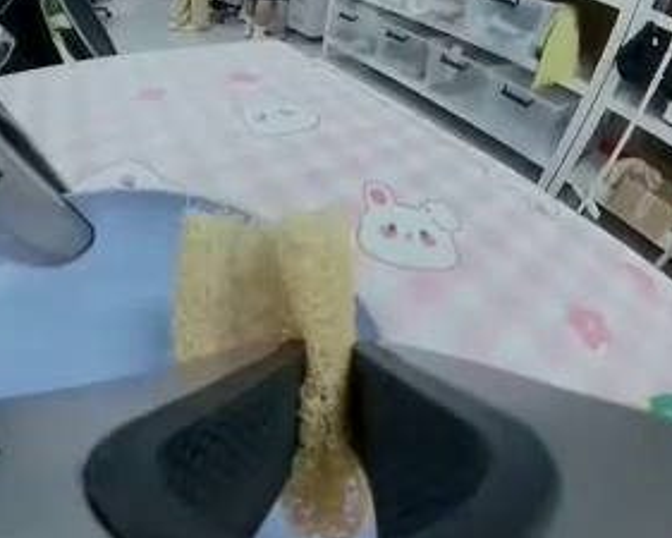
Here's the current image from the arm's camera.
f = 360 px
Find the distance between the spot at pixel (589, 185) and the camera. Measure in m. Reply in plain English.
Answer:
From where the picture was taken, the spot at pixel (589, 185) is about 1.499 m away.
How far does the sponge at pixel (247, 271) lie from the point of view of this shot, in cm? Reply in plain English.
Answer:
Seen from the camera, the sponge at pixel (247, 271) lies at a depth of 12.1 cm.
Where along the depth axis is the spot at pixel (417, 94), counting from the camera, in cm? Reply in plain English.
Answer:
Along the camera's viewing axis, the spot at pixel (417, 94) is 218.4 cm out.
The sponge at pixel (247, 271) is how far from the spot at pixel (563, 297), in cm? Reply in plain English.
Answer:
The spot at pixel (563, 297) and the sponge at pixel (247, 271) sit about 22.5 cm from each other.
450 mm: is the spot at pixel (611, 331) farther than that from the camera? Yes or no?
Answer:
no
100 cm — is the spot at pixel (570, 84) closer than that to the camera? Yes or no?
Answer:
no
